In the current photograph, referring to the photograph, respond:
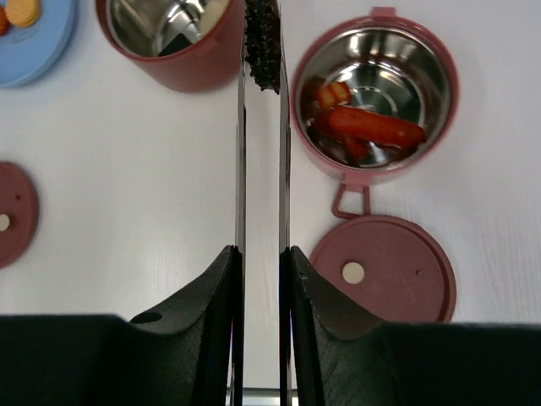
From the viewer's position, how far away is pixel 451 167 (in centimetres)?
32.9

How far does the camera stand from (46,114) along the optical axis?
434mm

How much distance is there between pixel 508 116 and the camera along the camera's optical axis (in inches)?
12.73

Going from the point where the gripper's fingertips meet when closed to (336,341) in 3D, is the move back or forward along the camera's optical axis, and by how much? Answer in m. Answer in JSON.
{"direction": "back", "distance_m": 0.102}

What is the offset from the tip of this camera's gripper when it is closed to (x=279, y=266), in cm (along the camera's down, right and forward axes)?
(4.5, 1.3, 21.1)

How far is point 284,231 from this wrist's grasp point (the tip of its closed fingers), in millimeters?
205

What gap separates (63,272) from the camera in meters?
0.41

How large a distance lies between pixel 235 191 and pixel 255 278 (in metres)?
0.10

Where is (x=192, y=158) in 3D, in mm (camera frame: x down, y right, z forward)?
(-55, -91, 386)

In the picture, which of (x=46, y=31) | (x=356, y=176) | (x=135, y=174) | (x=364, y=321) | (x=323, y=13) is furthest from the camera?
(x=46, y=31)

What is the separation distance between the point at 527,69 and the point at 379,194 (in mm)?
188

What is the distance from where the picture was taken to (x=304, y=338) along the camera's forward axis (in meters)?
0.08

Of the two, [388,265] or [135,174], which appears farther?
[135,174]

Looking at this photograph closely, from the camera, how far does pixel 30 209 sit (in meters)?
0.42

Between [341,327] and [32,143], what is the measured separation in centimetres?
50.6

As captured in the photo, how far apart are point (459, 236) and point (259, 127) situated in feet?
0.77

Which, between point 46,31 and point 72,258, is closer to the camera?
point 72,258

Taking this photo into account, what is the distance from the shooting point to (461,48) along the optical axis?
0.34 m

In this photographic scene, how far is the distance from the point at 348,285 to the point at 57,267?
0.35 m

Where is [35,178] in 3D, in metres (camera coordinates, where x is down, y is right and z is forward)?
(-0.035, -0.308, 0.428)

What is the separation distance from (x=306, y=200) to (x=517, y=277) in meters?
0.21

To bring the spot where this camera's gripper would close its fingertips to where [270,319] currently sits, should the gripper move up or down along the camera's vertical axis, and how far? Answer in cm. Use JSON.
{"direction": "down", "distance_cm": 10.1}

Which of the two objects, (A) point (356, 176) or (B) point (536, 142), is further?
(B) point (536, 142)

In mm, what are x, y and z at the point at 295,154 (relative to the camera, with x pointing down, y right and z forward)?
(-56, 27, 362)

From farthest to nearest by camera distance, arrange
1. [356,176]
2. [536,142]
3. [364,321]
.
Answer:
[536,142] → [356,176] → [364,321]

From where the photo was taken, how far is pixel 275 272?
1.167ft

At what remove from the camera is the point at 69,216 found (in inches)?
16.25
